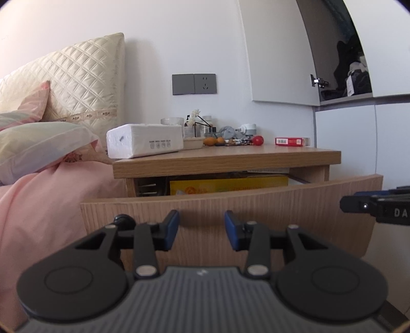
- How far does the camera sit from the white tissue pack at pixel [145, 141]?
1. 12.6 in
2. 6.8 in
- 1
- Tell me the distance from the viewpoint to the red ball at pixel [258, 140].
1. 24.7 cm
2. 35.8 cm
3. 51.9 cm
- 3
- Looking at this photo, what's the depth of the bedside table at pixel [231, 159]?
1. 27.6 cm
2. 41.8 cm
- 1
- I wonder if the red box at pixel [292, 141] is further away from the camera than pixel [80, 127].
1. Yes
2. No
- 1
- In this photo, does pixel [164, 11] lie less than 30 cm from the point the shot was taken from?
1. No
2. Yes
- 1
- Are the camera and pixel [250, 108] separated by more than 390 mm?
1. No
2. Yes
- 2
